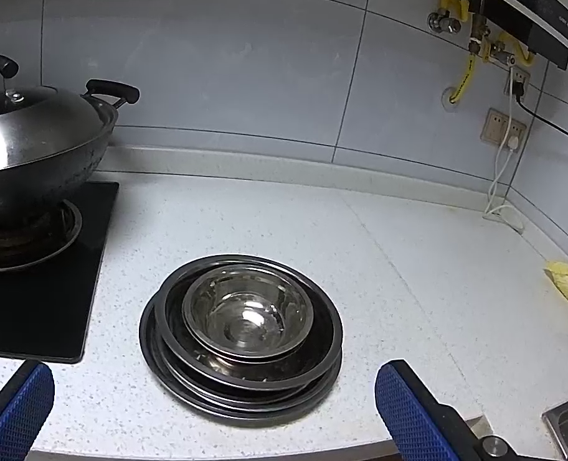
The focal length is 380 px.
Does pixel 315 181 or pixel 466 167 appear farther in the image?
pixel 466 167

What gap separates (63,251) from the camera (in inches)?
17.39

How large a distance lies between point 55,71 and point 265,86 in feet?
1.291

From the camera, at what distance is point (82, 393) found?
0.944 ft

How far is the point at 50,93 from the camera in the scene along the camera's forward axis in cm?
39.0

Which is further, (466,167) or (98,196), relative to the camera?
(466,167)

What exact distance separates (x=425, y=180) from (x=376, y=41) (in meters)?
0.359

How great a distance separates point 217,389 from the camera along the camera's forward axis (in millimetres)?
304

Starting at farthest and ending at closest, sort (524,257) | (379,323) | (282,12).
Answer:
(524,257), (282,12), (379,323)

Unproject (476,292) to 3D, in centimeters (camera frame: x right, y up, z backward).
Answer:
(33.9, -10.0, -60.2)

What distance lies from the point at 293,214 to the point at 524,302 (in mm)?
482

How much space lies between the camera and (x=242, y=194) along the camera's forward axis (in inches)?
27.71

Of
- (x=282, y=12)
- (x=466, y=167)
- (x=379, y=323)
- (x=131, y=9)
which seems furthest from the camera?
(x=466, y=167)

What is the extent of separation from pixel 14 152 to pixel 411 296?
1.788ft

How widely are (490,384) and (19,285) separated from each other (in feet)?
1.976

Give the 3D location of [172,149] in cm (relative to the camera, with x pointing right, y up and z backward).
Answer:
(-20.8, 15.8, -70.0)

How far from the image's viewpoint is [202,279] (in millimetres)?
398

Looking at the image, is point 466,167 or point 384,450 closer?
point 384,450

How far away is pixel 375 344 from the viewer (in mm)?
443

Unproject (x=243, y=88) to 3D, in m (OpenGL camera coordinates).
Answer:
(-0.067, 0.266, -0.682)

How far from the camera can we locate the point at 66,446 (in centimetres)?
23.9

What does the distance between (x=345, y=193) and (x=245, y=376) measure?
0.569 m

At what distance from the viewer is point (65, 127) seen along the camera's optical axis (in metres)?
0.362
